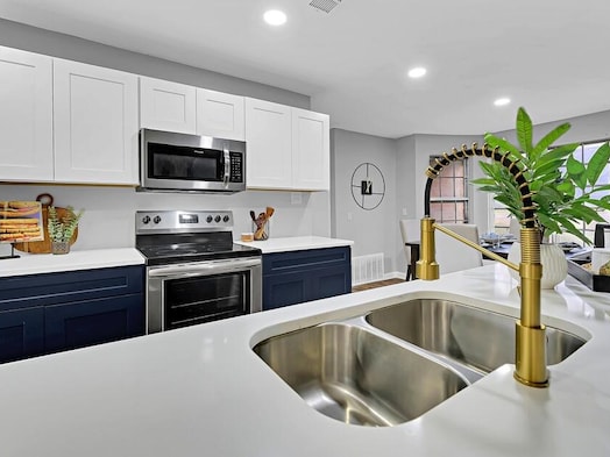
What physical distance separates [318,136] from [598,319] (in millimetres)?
2813

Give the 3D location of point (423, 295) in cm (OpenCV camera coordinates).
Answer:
(47, 27, 136)

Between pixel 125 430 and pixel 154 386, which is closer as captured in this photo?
pixel 125 430

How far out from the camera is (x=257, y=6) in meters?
2.17

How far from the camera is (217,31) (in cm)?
247

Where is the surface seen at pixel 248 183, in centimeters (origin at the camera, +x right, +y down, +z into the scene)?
(-49, -40, 302)

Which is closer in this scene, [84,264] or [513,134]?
[84,264]

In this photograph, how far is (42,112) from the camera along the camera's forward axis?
2183 millimetres

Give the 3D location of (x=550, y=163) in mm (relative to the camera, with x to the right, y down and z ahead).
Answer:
(745, -198, 1042)

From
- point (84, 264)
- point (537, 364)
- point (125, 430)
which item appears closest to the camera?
point (125, 430)

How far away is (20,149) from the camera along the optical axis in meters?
2.13

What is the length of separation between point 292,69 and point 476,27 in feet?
4.88

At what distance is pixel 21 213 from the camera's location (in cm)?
222

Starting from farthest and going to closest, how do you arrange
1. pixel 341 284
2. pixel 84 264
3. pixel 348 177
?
pixel 348 177
pixel 341 284
pixel 84 264

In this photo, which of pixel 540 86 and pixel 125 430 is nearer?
pixel 125 430

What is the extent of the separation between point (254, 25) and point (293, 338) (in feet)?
7.30

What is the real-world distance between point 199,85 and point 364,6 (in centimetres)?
161

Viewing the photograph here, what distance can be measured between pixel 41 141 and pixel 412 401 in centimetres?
254

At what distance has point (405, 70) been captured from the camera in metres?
3.18

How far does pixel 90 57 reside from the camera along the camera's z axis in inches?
102

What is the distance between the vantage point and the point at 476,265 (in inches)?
103

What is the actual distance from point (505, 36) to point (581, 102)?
2354mm

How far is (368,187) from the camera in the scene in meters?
5.64
